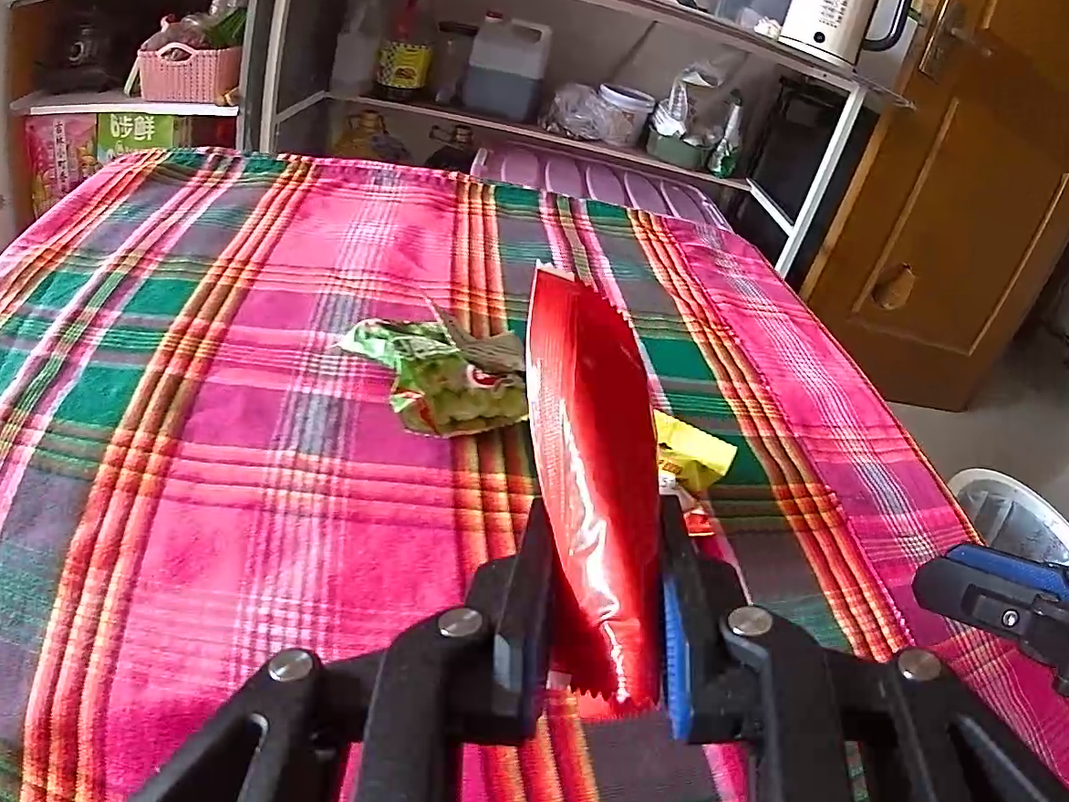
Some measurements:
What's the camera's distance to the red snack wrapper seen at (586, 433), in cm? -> 10.4 centimeters
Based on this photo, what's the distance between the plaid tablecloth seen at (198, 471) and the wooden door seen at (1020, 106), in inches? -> 58.1 inches
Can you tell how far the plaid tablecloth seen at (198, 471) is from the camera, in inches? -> 6.4 inches
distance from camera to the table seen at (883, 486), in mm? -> 273 millimeters
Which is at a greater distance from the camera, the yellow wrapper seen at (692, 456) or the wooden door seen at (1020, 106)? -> the wooden door
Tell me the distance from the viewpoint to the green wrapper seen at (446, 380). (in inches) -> 8.2 inches
